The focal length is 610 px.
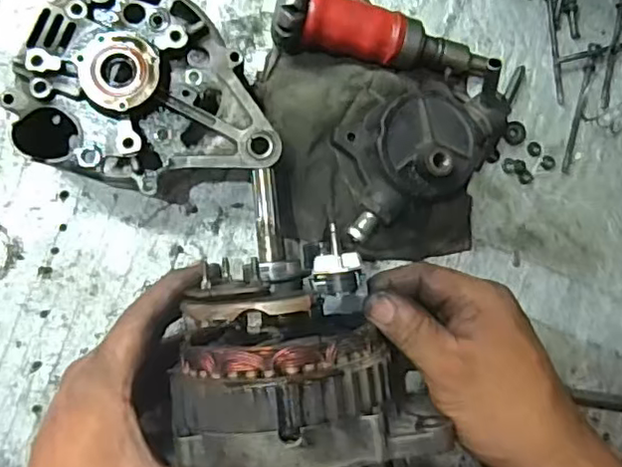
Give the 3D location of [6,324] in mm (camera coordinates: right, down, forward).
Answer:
(-199, 58, 411)

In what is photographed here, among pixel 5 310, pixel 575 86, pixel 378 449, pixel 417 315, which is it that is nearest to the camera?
pixel 378 449

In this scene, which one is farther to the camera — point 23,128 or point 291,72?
point 291,72

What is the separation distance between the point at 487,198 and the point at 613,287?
0.396 feet

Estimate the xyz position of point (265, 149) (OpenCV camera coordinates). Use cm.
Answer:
(-2.7, -5.1, 36.1)

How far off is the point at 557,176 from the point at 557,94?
0.063m

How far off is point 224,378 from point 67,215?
17.7 centimetres

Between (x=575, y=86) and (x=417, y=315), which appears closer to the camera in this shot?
(x=417, y=315)

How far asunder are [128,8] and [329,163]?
0.528 ft

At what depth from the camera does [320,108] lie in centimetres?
41.8

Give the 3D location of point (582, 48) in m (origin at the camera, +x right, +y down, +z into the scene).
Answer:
(0.210, -0.143, 0.454)

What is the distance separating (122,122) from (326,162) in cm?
13.8

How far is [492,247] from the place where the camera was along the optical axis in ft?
1.480

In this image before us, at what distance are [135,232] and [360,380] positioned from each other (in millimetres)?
190

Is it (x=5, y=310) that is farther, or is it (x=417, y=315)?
(x=5, y=310)

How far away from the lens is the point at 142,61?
0.342m

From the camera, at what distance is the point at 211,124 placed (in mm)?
359

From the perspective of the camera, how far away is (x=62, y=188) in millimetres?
412

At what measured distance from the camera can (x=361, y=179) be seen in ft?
1.375

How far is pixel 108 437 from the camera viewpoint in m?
0.315

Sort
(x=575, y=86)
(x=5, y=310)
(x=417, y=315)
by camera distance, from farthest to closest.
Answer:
(x=575, y=86) > (x=5, y=310) > (x=417, y=315)

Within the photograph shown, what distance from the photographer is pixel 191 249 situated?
422 millimetres

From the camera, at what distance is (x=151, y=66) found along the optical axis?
34.3cm
